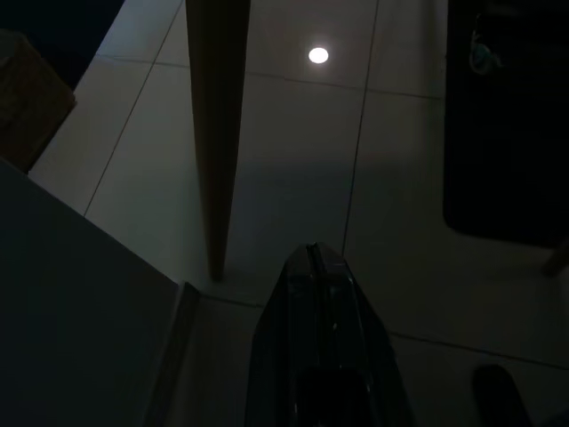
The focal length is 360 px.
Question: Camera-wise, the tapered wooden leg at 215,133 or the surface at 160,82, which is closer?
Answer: the tapered wooden leg at 215,133

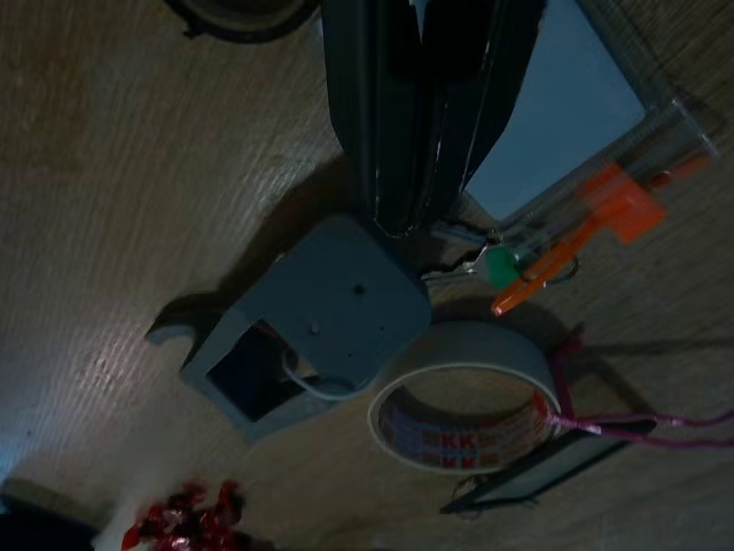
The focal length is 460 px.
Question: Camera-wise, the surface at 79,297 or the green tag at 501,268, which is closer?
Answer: the green tag at 501,268

